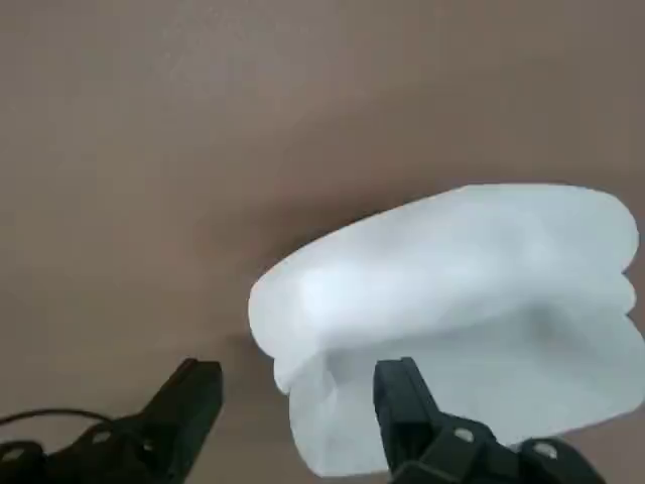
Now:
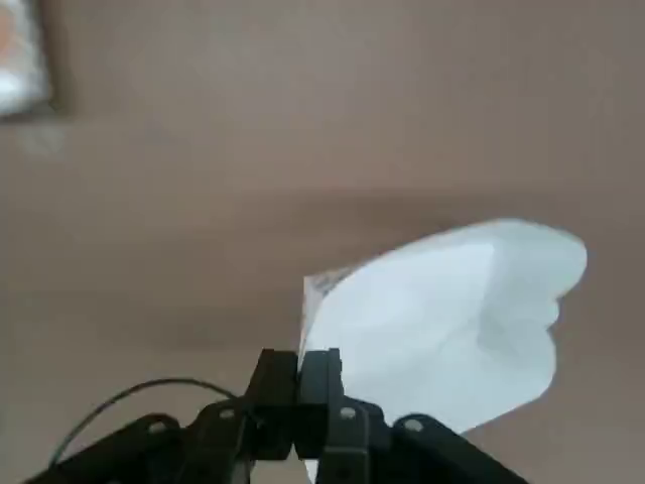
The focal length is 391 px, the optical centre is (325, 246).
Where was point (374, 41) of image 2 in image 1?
out of view
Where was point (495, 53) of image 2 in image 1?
out of view
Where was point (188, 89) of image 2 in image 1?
out of view
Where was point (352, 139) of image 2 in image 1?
out of view
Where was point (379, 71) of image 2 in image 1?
out of view
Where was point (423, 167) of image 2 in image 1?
out of view
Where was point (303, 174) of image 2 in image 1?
out of view
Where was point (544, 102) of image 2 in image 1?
out of view
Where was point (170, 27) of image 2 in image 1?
out of view
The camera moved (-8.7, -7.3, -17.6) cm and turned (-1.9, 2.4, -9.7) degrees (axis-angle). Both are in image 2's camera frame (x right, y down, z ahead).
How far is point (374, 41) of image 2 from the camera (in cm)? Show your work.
Same point in image 1: out of view, so can't triangulate
Depth ≈ 28.6 cm
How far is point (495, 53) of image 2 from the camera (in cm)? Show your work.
Same point in image 1: out of view, so can't triangulate
Depth ≈ 28.6 cm
